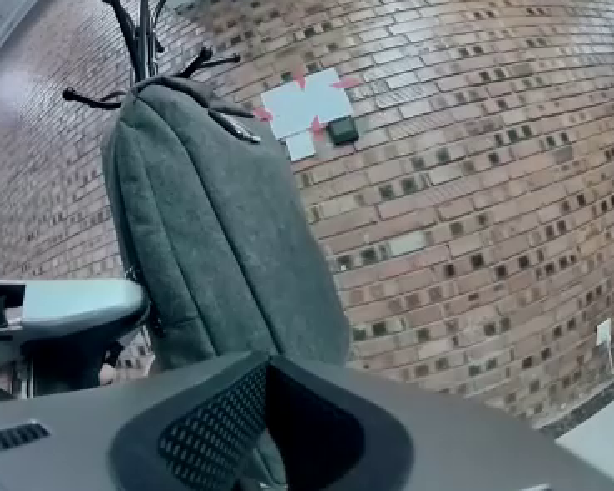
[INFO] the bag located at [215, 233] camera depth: 18.3 centimeters
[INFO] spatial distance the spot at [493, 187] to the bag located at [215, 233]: 96.0 centimeters
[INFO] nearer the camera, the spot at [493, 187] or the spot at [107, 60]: the spot at [493, 187]
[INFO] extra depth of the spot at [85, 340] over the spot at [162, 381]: 4.4 centimeters
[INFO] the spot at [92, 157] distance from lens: 106.1 centimeters
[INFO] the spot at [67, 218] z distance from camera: 110.6 centimeters
